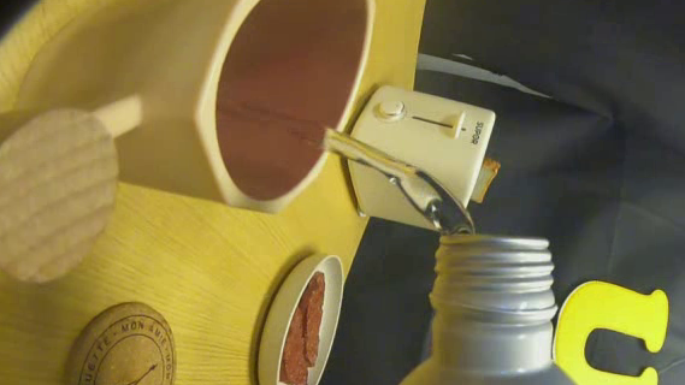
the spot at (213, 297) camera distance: 27.6 centimetres.
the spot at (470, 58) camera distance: 98.8 centimetres.
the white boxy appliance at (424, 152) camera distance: 43.1 centimetres.
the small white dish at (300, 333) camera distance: 39.4 centimetres.
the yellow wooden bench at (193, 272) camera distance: 24.8 centimetres.
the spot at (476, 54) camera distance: 96.9 centimetres.
